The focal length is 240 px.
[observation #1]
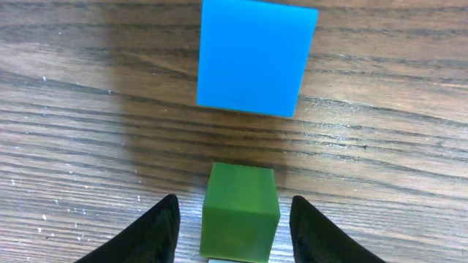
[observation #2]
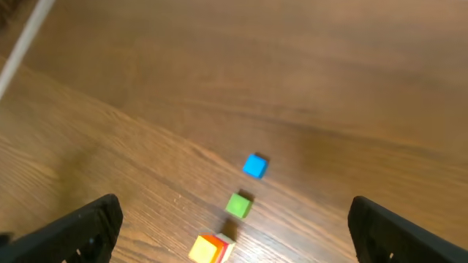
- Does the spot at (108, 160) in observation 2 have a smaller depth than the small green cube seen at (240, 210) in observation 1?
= No.
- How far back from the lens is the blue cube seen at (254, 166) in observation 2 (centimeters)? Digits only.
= 34.8
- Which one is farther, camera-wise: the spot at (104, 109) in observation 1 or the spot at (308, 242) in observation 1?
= spot at (104, 109) in observation 1
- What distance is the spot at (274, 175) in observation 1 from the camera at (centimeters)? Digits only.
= 10.4
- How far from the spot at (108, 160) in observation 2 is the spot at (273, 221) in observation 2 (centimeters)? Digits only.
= 32.3
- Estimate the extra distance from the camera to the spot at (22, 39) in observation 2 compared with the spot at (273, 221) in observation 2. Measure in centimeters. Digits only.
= 31.2
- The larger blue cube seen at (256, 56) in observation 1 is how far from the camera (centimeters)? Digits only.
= 6.0
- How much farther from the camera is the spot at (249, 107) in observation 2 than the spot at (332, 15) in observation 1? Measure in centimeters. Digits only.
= 33.2
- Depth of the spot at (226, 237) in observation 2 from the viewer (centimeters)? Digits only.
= 34.9
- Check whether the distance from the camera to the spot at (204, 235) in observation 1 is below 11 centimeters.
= Yes.
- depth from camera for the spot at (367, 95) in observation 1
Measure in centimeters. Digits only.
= 8.7
